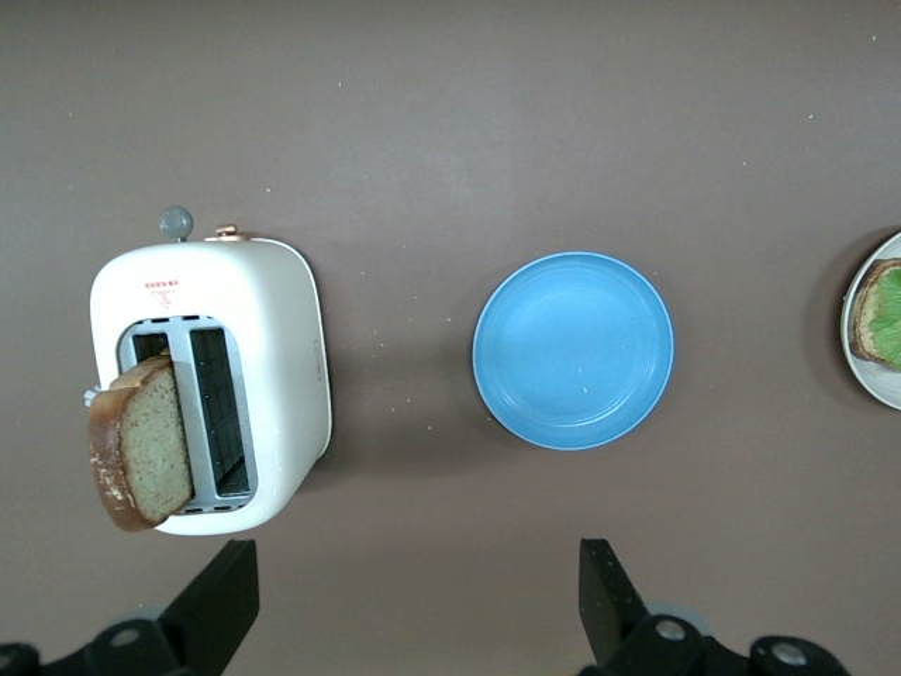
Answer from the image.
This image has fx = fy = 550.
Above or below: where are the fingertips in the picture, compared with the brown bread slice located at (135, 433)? below
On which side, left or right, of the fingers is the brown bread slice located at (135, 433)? left
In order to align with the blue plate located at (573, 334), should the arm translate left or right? right
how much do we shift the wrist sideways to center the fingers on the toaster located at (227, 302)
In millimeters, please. left by 152 mm
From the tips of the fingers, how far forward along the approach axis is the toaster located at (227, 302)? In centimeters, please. around 22.9 cm
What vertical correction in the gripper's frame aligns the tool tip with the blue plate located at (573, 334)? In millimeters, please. up by 39 mm
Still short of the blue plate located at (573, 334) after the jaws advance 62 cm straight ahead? no
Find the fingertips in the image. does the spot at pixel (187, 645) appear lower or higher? lower
